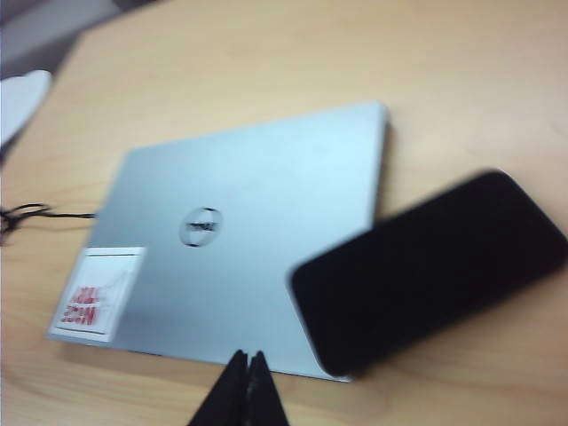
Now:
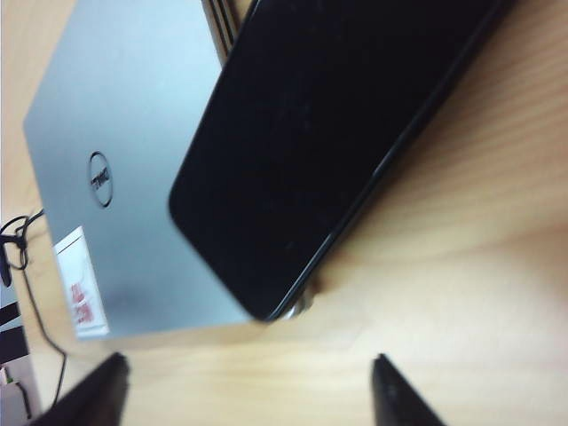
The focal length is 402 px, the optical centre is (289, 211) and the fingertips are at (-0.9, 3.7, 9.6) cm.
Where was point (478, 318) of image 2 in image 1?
out of view
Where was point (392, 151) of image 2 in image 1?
[460, 311]
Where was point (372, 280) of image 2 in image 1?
[405, 382]
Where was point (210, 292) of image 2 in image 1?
[278, 342]
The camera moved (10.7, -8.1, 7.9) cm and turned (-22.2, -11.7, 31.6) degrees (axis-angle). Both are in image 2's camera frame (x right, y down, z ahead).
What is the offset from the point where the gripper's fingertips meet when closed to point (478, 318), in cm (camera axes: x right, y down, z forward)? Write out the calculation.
In image 1: out of view, so can't triangulate
Depth by eye ≈ 13.3 cm
Right of the camera = (x − centre x) × depth / focal length = (478 − 289) × 13.3 / 402 = 6.3 cm
Down from the camera = (y − centre y) × depth / focal length = (318 − 211) × 13.3 / 402 = 3.5 cm
Offset = (right, down, depth) − fingertips = (6.3, 3.5, 13.3) − (-0.9, 3.7, 9.6) = (7.2, -0.2, 3.7) cm
Would closing now pinch that exact spot? no
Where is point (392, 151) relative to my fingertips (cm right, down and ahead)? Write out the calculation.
In image 1: (460, 311)
Lens distortion: small
Corrected for the turn = (460, 311) rotated by (22.2, 11.7, -31.6) degrees = (558, 17)
Disparity in x = 558 − 392 = 166 px
Pixels from centre = 558 − 289 = 269 px
Depth = (focal length × move right − pixels from centre × move ahead) / disparity = (402 × 10.7 − 269 × 7.9) / 166 = (4301.4 − 2125.1) / 166 = 2176.3 / 166 = 13.1 cm
Right of the camera = (x − centre x) × depth / focal length = (392 − 289) × 13.1 / 402 = 3.4 cm
Down from the camera = (y − centre y) × depth / focal length = (151 − 211) × 13.1 / 402 = -2.0 cm
Offset = (right, down, depth) − fingertips = (3.4, -2.0, 13.1) − (-0.9, 3.7, 9.6) = (4.3, -5.7, 3.5) cm
Would closing now pinch that exact spot? no
